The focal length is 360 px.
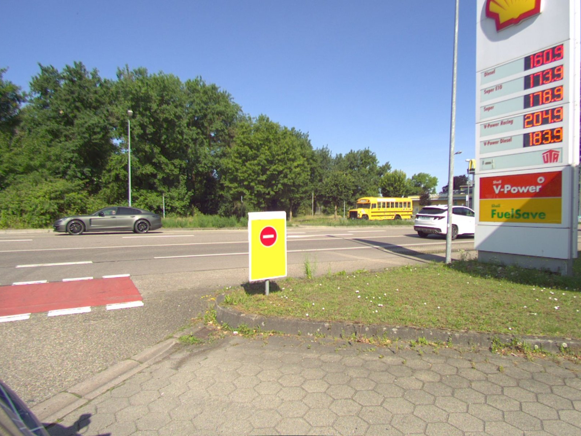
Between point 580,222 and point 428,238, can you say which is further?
point 428,238

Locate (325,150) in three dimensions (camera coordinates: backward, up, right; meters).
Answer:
(-74.81, 13.47, 7.36)

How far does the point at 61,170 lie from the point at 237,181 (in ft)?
47.6

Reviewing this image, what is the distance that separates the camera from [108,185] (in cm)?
3330

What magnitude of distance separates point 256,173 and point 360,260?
20.9 meters

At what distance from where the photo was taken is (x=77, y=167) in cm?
3261

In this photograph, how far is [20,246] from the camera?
11650 millimetres

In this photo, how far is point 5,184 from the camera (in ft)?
86.4

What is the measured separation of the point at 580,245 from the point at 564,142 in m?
2.03

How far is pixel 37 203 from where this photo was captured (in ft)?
80.7

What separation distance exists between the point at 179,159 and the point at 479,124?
3152 cm

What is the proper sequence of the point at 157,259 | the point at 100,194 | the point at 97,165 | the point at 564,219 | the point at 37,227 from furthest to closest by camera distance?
the point at 97,165 > the point at 100,194 > the point at 37,227 > the point at 157,259 > the point at 564,219

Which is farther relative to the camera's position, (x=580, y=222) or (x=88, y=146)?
(x=88, y=146)

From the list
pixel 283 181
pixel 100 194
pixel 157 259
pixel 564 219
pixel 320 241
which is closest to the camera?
pixel 564 219

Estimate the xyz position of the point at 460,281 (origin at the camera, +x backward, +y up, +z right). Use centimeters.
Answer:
(-680, -117, 321)

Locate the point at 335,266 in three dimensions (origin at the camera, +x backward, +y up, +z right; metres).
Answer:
(-9.03, -1.19, 1.13)

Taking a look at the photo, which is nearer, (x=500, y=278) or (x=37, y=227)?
(x=500, y=278)

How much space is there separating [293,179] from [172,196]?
12317 mm

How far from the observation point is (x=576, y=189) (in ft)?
23.4

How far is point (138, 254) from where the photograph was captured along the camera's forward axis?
10.5 meters

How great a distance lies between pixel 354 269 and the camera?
8.82 meters

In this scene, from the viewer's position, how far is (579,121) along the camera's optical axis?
282 inches

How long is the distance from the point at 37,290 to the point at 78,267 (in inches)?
83.3
